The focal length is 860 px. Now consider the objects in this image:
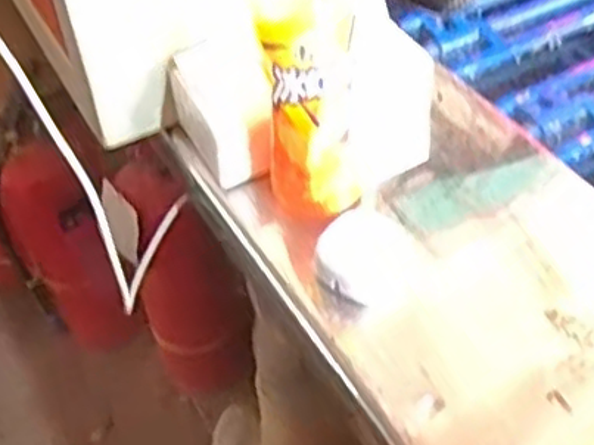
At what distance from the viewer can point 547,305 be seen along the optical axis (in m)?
0.535

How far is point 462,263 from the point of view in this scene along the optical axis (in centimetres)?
56.4

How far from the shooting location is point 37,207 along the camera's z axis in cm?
125.1

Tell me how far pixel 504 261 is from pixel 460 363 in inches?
3.37

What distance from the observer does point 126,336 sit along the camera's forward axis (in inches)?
60.98

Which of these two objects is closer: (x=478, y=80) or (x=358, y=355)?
(x=358, y=355)

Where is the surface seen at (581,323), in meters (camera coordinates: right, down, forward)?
(0.175, 0.062, 0.523)

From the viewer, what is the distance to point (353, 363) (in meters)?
0.523

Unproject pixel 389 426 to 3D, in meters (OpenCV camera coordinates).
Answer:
(0.052, 0.113, 0.486)

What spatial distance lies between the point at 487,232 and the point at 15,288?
1187 mm

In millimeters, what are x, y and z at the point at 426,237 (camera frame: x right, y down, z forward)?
(88, 10, 578)

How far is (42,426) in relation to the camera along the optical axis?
5.210 ft

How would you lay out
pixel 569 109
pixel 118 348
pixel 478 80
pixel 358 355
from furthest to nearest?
pixel 118 348 > pixel 478 80 > pixel 569 109 > pixel 358 355

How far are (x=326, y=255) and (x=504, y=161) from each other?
0.177 metres

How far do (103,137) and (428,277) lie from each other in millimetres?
278

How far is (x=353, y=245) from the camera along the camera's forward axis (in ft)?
1.839

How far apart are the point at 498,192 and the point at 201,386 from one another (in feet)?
2.944

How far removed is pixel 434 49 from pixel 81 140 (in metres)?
0.713

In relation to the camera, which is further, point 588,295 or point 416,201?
point 416,201

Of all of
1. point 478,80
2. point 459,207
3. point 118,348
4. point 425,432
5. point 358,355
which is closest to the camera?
point 425,432

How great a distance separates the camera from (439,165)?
2.078ft

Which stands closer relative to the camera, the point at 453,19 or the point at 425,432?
the point at 425,432

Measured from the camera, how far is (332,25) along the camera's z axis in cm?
47.9
